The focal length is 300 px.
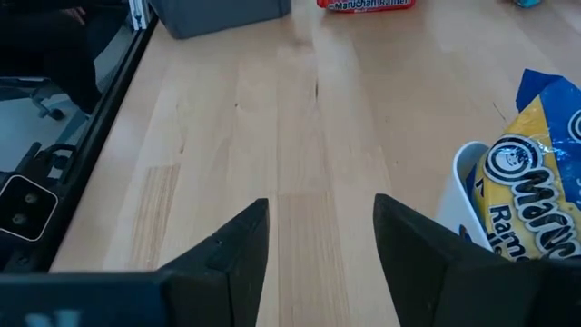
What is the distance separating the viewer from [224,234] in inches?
2.97

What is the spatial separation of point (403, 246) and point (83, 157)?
0.325m

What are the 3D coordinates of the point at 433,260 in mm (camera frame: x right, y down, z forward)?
(33, 22, 67)

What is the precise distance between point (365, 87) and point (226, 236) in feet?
0.897

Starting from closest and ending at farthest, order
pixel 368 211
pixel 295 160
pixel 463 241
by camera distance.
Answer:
pixel 463 241
pixel 368 211
pixel 295 160

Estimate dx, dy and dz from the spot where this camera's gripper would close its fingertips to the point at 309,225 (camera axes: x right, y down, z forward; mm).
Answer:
(5, 29, 118)

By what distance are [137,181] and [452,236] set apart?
10.78 inches

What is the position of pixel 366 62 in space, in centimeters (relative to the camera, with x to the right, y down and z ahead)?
(8.8, -11.6, 33.4)

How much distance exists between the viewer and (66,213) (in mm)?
261

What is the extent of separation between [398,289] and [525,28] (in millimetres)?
391

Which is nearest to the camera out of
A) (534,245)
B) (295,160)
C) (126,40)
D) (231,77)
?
(534,245)

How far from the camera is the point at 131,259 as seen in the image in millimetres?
230

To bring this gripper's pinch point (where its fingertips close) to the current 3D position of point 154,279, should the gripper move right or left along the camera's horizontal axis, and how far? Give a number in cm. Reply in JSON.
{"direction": "left", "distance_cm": 2.6}

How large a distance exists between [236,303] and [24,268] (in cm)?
26.2

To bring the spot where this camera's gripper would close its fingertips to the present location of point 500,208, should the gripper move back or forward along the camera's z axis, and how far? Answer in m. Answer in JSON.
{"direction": "forward", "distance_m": 0.021}

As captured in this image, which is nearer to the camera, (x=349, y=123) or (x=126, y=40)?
(x=349, y=123)

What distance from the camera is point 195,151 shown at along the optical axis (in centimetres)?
28.9

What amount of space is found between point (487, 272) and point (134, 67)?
1.465 ft

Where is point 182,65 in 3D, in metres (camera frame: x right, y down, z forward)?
(-0.137, -0.127, 0.378)

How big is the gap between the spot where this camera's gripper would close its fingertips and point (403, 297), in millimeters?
39

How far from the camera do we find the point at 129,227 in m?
0.248

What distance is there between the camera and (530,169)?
12.6cm

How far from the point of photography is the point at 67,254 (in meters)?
0.240

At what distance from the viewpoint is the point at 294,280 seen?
0.204m

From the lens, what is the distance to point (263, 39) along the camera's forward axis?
1.276 ft

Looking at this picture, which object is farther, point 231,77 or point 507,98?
point 231,77

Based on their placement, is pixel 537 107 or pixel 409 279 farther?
pixel 537 107
